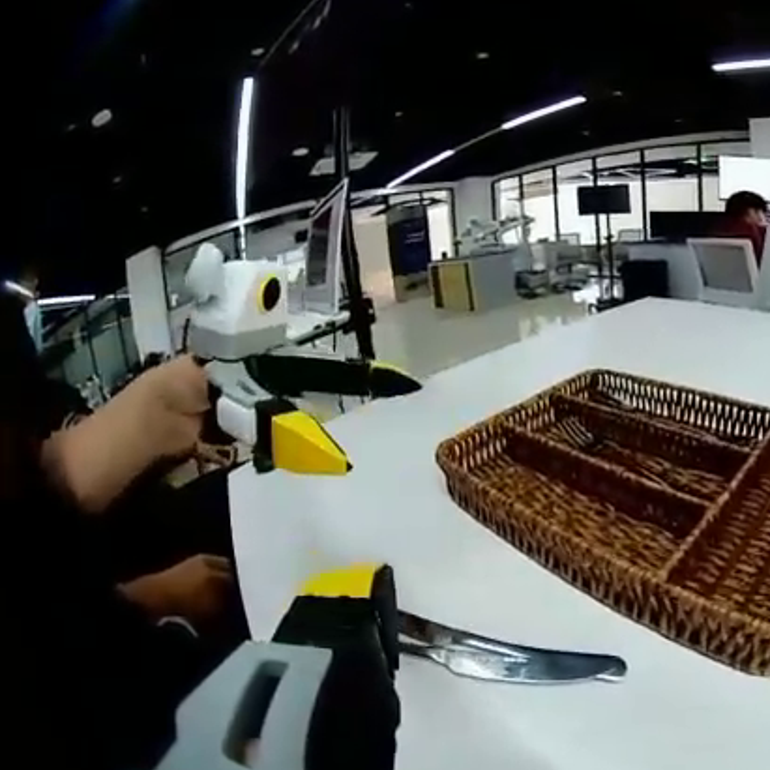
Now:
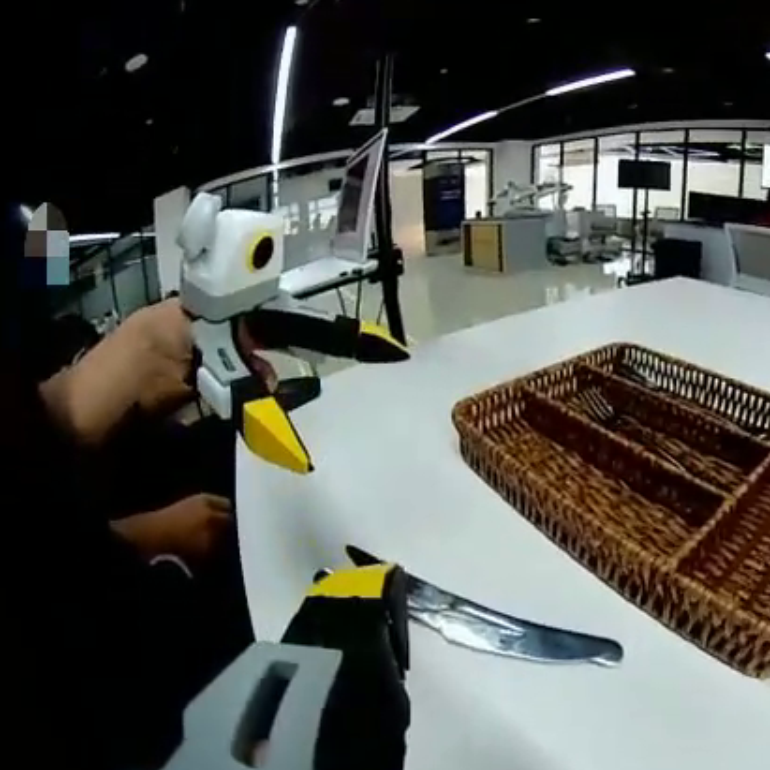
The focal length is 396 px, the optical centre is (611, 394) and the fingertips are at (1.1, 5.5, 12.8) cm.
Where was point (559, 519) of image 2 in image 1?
[549, 546]
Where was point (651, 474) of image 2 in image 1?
[633, 493]
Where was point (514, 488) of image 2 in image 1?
[502, 521]
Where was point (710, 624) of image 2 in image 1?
[707, 629]
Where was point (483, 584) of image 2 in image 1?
[483, 617]
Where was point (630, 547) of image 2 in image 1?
[619, 565]
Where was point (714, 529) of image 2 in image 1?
[700, 538]
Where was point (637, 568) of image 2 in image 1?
[629, 584]
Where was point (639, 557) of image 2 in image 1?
[629, 572]
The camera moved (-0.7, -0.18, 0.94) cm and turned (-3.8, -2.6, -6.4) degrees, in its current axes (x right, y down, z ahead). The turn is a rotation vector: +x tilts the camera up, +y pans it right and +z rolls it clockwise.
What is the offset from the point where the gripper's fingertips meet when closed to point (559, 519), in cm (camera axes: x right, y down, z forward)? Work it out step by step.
Same point in image 1: (549, 546)
Lens distortion: too large to triangulate
Estimated depth ~ 26.5 cm
Right of the camera ~ -3.7 cm
Down from the camera ~ 8.8 cm
Offset = (right, down, depth) - fingertips = (-3.7, 8.8, 26.5) - (1.1, 5.5, 12.8) = (-4.8, 3.3, 13.7) cm
Would closing now pinch that exact spot? no
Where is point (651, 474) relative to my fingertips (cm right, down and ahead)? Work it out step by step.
Same point in image 1: (633, 493)
Lens distortion: small
Without the rotation = (633, 493) rotated by (3.8, 2.6, 6.4) degrees = (641, 469)
Shift in x = 641 - 651 = -10 px
Pixels from centre = 641 - 611 = 30 px
Depth = (focal length * move right - pixels from centre * move ahead) / shift = (396 * (-0.7) - 30 * 0.94) / (-10) = (-277.2 - 28.2) / (-10) = -305.4 / (-10) = 30.5 cm
Right of the camera = (x - centre x) * depth / focal length = (651 - 611) * 30.5 / 396 = 3.1 cm
Down from the camera = (y - centre y) * depth / focal length = (474 - 394) * 30.5 / 396 = 6.2 cm
Offset = (right, down, depth) - fingertips = (3.1, 6.2, 30.5) - (1.1, 5.5, 12.8) = (2.0, 0.7, 17.7) cm
Would closing now pinch that exact spot? no
